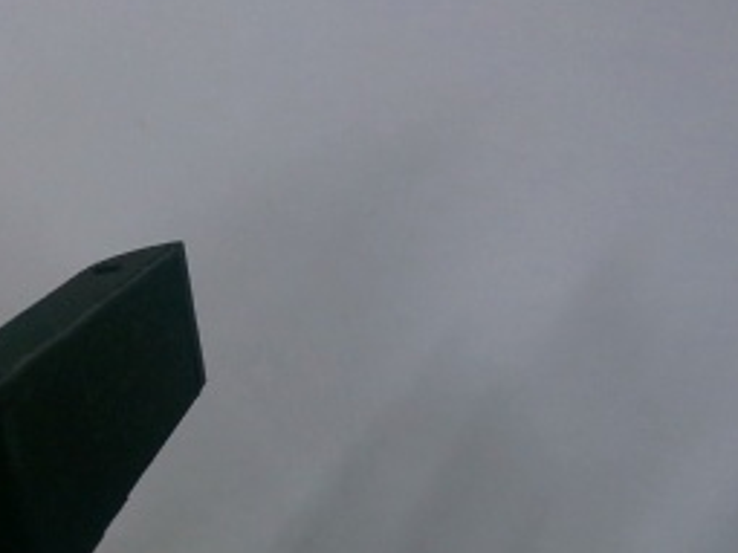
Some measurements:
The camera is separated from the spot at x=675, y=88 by 17.9cm.
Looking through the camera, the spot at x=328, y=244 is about 17.3cm away.
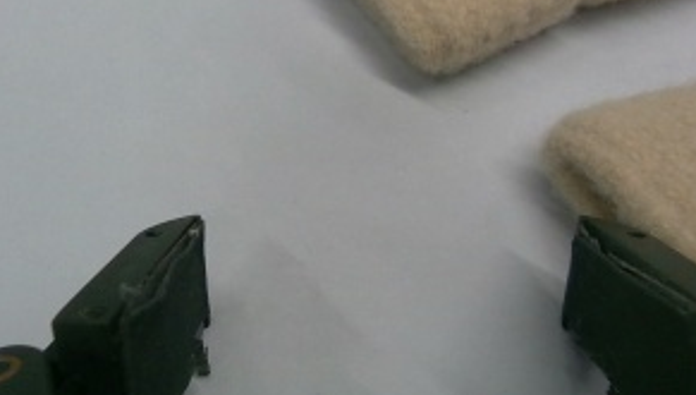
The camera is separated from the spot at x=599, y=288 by 7.9cm.
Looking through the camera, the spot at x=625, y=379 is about 7.4cm away.
